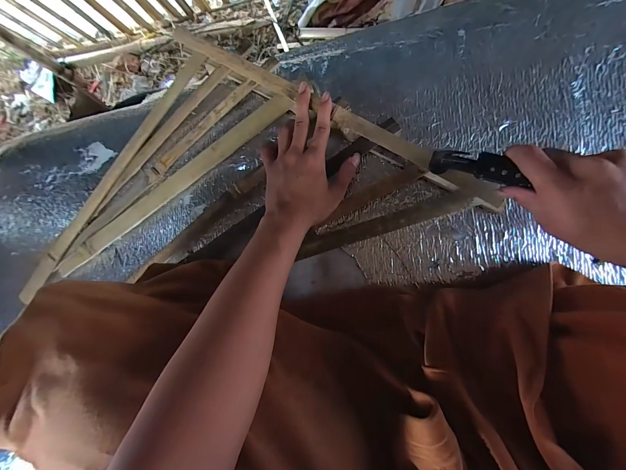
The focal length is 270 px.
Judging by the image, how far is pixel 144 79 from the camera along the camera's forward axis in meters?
1.211

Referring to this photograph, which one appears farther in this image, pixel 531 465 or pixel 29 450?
pixel 29 450

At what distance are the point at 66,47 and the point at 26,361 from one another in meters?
1.764

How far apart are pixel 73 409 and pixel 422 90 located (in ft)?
1.615

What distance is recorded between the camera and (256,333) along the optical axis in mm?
243

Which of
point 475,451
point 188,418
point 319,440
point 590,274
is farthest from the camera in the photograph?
point 590,274

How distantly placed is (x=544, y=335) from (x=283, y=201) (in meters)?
0.285

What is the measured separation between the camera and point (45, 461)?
0.730 feet

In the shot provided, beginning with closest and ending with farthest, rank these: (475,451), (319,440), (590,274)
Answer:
(475,451), (319,440), (590,274)

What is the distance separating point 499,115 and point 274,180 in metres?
0.296

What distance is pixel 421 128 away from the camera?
36.2 cm

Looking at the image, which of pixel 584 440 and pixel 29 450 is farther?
pixel 29 450

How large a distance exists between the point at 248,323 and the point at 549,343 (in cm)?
25.9

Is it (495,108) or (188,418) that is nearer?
(188,418)

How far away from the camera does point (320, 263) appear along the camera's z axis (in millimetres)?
380

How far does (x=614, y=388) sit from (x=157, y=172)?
0.555 metres

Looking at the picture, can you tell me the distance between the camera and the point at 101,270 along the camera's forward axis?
0.448 m

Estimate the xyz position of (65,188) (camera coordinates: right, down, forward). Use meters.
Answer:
(-0.432, -0.081, 0.477)

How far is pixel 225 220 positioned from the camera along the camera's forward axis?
0.404 metres

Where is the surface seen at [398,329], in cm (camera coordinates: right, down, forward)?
(9.6, 10.6, 30.7)

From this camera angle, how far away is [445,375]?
0.236m

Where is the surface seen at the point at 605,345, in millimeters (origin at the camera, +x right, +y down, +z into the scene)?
(226, 86, 211)

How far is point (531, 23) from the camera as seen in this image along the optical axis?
1.108ft
